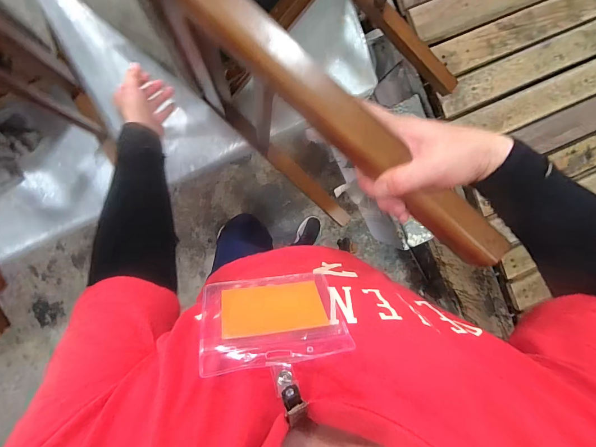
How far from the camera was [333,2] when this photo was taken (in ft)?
2.402

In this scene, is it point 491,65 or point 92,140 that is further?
point 491,65

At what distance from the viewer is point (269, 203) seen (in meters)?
1.450

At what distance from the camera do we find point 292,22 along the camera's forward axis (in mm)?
642

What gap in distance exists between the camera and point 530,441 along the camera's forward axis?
17.7 cm

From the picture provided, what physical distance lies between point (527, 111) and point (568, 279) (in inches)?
30.66

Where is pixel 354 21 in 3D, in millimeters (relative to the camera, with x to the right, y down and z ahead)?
(131, -466, 733)

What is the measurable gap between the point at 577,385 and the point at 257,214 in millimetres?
1300

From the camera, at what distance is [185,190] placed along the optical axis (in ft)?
4.495

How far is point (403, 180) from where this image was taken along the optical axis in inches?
10.75

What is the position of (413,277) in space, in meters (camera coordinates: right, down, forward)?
(0.552, 0.260, 1.527)

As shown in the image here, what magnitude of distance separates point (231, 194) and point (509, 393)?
1314mm

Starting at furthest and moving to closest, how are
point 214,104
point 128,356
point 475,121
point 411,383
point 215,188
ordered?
point 215,188 > point 475,121 > point 214,104 > point 128,356 > point 411,383

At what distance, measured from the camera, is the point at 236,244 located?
727mm

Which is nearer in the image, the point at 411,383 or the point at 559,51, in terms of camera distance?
the point at 411,383

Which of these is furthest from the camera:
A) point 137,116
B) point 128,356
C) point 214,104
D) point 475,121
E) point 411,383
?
point 475,121

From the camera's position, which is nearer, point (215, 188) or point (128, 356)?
point (128, 356)

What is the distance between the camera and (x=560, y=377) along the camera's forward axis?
21.9 cm

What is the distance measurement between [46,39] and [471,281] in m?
1.307

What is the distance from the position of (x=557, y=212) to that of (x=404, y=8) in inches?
30.48

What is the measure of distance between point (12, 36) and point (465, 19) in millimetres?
991

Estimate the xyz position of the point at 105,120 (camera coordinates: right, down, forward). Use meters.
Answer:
(-0.414, -0.223, 0.686)

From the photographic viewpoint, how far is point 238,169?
55.46 inches
